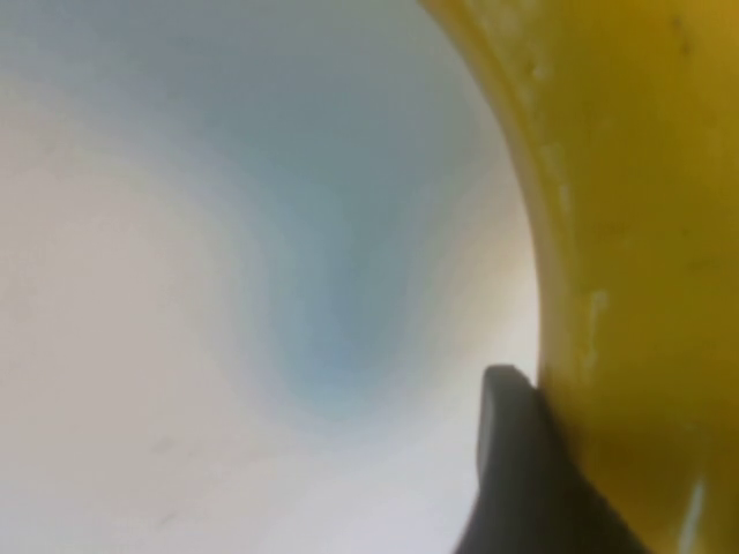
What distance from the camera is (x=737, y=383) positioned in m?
0.09

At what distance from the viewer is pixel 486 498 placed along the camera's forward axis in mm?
76

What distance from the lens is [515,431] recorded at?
0.09 m

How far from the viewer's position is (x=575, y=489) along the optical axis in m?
0.08

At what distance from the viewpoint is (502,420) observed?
0.10m

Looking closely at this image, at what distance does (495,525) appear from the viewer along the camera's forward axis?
2.74 inches
